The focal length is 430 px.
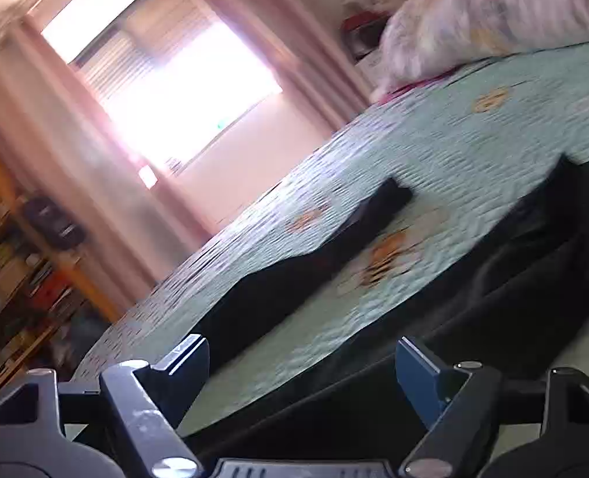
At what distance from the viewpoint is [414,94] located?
903mm

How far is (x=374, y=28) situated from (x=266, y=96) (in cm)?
77.1

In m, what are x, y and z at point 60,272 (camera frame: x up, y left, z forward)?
(-0.201, 1.404, 2.339)

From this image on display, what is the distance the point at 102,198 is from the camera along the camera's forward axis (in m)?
2.425

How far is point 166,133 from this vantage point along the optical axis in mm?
2565

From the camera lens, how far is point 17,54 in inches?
87.94

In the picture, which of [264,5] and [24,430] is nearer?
[24,430]

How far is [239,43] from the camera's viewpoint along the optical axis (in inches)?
94.80

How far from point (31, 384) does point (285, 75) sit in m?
2.489

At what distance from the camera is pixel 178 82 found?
2531 mm

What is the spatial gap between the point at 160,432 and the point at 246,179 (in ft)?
8.378

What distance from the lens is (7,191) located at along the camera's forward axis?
229.2 centimetres

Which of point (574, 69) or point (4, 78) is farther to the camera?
point (4, 78)

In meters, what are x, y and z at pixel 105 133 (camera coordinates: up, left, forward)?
(0.650, 1.166, 2.455)

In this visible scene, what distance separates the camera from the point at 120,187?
245.3cm

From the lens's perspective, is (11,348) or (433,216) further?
(11,348)

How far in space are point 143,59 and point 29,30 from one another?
872 millimetres
